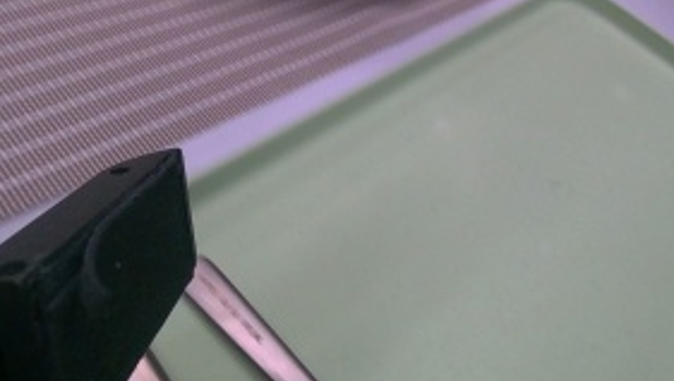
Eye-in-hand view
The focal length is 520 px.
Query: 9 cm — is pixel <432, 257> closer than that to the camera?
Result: Nope.
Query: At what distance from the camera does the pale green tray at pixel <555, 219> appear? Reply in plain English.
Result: The pale green tray at pixel <555, 219> appears at a camera distance of 22.5 cm.
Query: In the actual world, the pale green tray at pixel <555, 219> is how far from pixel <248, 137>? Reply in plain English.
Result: The pale green tray at pixel <555, 219> and pixel <248, 137> are 13.9 cm apart.
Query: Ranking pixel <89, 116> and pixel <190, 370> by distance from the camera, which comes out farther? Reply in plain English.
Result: Seen from the camera, of pixel <89, 116> and pixel <190, 370> the further one is pixel <89, 116>.
